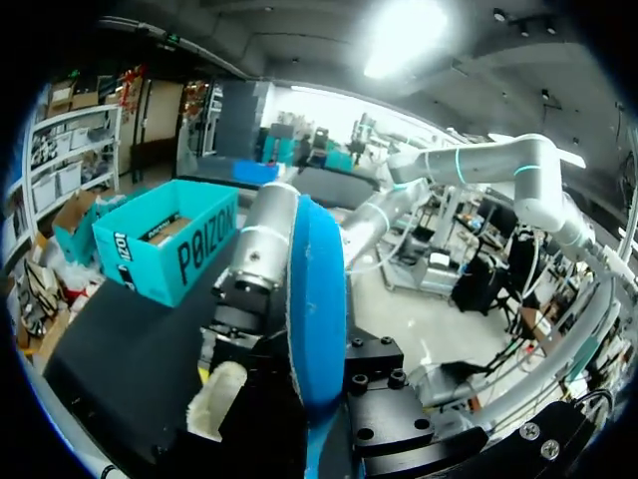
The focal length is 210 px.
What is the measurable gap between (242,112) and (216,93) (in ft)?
9.083

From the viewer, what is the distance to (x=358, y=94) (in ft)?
11.675

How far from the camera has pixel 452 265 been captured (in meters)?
1.910

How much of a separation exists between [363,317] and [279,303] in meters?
1.213

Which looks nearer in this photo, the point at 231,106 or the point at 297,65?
the point at 231,106

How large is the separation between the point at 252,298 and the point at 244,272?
0.043m

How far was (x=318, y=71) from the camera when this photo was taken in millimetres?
3329

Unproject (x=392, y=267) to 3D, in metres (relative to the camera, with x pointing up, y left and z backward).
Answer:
(-0.239, -0.705, -2.127)

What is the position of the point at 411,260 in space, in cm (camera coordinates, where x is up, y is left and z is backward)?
(-17.4, -94.5, -217.7)

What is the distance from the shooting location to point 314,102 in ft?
12.427

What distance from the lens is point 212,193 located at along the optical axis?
0.676m

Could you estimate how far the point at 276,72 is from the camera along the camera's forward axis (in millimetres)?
3351

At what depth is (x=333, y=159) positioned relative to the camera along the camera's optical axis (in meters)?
2.891

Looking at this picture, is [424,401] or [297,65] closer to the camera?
[424,401]

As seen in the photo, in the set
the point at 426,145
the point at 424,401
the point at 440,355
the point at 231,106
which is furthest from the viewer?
the point at 231,106

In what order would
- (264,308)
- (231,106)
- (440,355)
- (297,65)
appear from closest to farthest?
(264,308), (440,355), (231,106), (297,65)

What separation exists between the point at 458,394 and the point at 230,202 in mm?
1305

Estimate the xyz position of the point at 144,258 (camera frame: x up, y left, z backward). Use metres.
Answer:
(-0.028, 0.362, -0.306)

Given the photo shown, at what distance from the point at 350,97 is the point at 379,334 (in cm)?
442.2

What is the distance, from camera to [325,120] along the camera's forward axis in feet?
12.991

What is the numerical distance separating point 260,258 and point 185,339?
0.235 meters

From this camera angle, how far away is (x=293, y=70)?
3.330 metres

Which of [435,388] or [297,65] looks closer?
[435,388]
